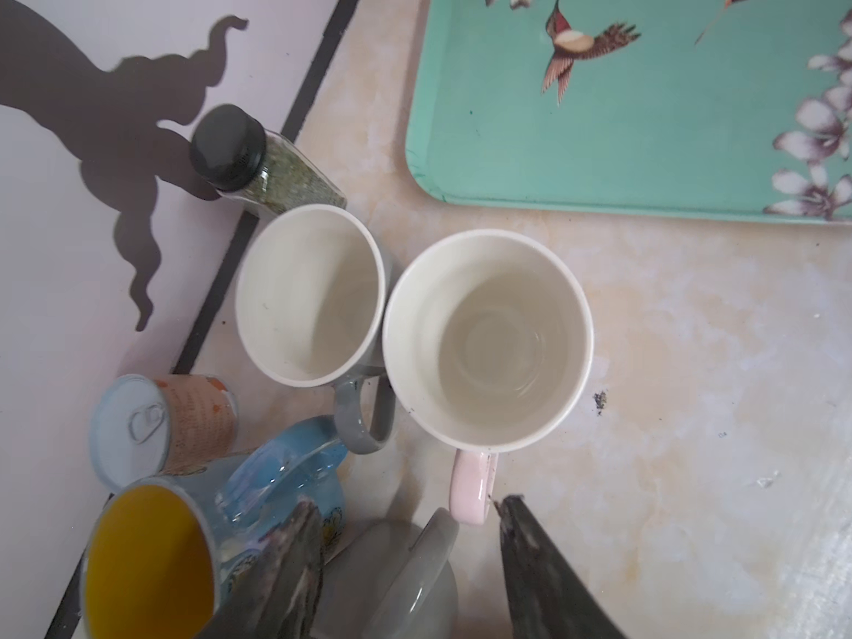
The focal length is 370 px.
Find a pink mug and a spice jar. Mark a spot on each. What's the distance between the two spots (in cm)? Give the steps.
Pink mug: pixel (487, 342), depth ≈ 24.2 cm
Spice jar: pixel (259, 166), depth ≈ 20.5 cm
Difference in the image plane ≈ 16.5 cm
Depth difference = 24.2 - 20.5 = 3.7 cm
Straight-line distance = sqrt(difference in the image plane^2 + depth difference^2) = sqrt(16.5^2 + 3.7^2) = 16.9 cm
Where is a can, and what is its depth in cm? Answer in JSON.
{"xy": [156, 427], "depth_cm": 24.7}
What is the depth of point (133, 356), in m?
0.322
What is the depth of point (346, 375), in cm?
16.2
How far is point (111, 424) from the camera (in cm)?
25.8
